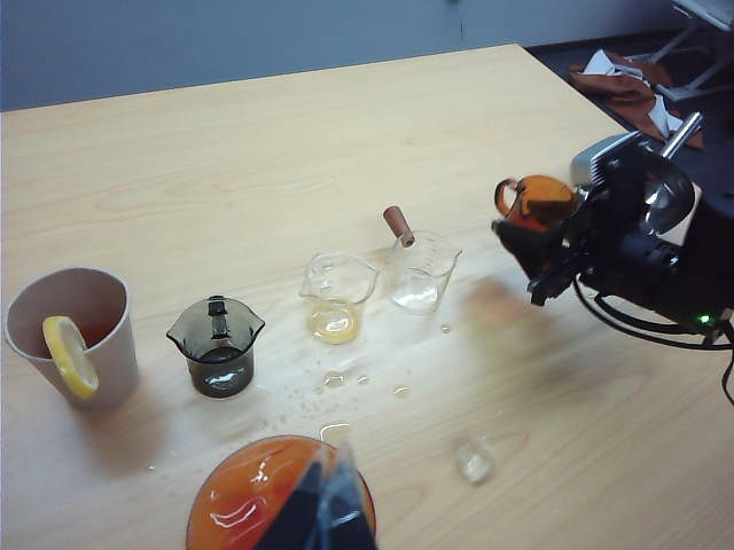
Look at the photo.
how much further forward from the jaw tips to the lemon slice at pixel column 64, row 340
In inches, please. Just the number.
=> 7.1
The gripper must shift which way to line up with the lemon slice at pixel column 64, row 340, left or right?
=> left
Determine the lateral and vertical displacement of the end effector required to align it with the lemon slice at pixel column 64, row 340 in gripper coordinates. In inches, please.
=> 6.8 left, 3.9 down
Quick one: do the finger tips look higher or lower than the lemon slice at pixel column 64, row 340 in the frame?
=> lower
